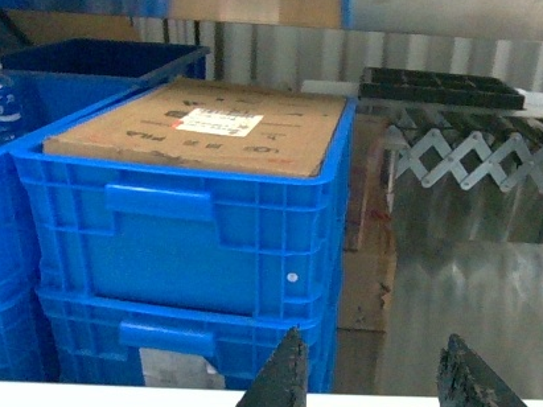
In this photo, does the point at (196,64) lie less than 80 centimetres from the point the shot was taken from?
No
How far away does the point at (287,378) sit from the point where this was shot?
About 8.3 centimetres
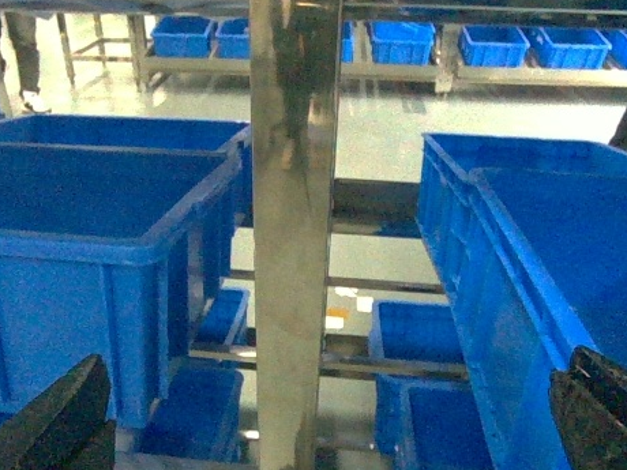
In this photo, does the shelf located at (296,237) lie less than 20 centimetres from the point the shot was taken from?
No
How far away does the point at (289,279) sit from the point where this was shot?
About 28.5 centimetres
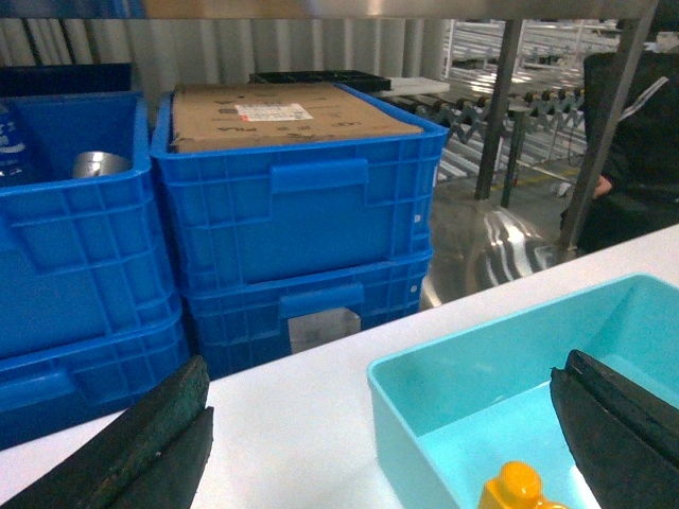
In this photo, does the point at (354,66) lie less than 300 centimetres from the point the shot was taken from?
Yes
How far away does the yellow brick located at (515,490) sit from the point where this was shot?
About 27.1 centimetres
